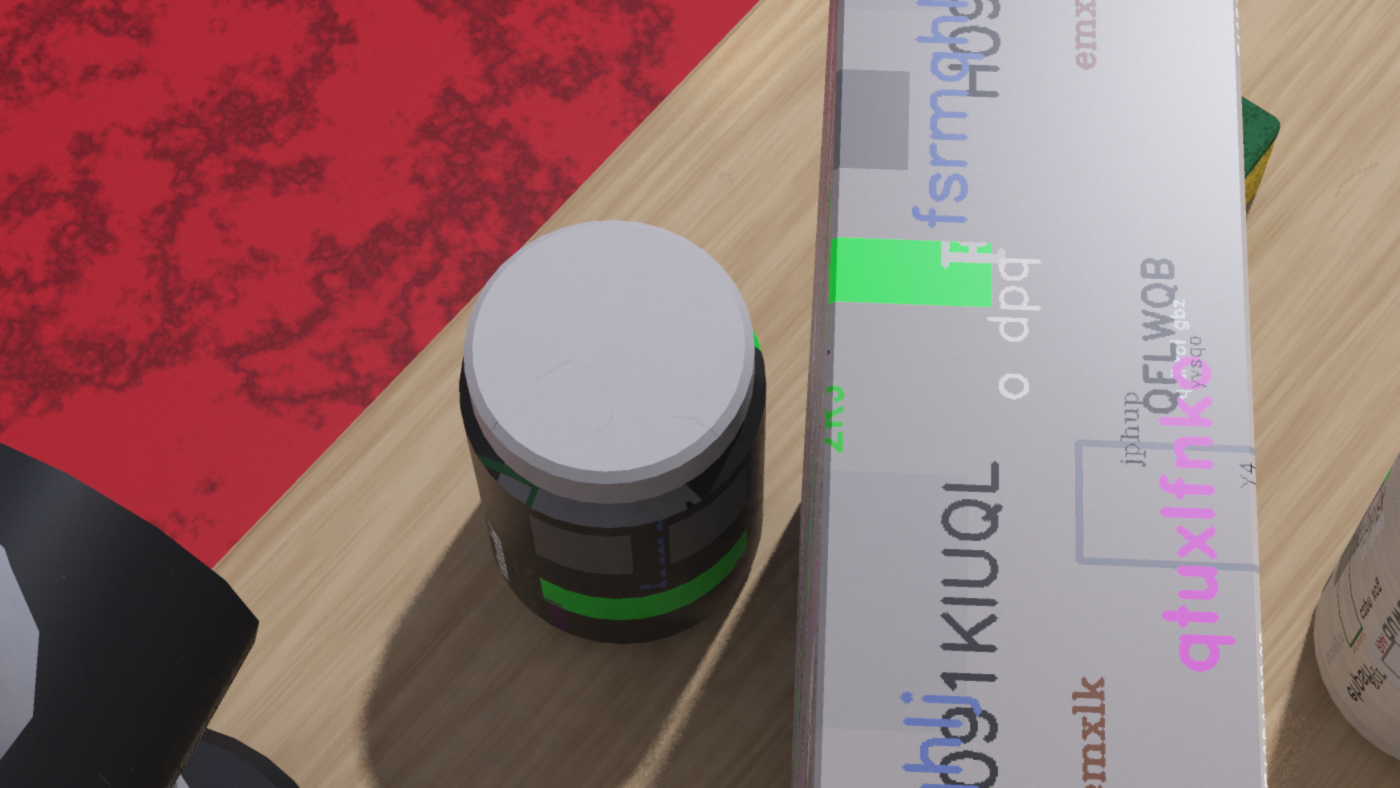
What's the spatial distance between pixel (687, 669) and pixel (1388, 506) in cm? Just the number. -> 17.2
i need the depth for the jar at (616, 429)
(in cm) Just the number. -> 57.0
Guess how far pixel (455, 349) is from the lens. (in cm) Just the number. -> 69.0
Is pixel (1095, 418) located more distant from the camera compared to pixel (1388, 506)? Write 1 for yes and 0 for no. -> 0
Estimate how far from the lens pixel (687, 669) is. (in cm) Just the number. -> 65.5
